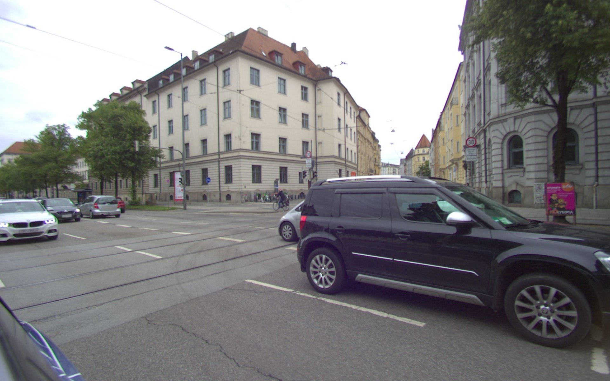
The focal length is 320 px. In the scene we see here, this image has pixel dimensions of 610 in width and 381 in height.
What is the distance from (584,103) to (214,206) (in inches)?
1379

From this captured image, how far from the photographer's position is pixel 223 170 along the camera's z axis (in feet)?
136

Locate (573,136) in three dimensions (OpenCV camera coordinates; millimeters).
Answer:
(20616, -3866, 23888)

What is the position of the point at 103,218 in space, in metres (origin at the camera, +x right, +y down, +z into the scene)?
(-12.66, 1.84, 20.40)

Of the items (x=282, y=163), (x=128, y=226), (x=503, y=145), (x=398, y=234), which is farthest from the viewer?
(x=282, y=163)

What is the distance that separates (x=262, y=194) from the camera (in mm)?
41556

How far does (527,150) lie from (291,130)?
30983 millimetres

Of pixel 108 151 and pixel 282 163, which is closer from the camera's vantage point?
pixel 108 151

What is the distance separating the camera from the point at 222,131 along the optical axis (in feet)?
136

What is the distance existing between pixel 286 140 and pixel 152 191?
86.6ft

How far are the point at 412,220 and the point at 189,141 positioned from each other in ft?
155

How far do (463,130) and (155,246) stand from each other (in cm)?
4270

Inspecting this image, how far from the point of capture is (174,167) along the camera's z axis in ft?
164

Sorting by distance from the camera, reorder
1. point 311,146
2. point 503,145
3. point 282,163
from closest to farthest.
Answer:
1. point 503,145
2. point 282,163
3. point 311,146

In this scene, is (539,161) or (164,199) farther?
(164,199)

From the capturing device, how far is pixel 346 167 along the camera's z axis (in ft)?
180

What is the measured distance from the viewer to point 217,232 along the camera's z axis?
527 inches

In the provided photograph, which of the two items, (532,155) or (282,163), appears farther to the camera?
(282,163)

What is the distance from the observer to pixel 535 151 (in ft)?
65.2

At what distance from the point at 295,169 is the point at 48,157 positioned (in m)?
48.4

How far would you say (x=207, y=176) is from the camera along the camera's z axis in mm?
43743

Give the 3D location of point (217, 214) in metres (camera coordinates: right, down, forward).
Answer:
(-7.33, 2.15, 27.95)

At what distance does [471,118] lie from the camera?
3294 centimetres
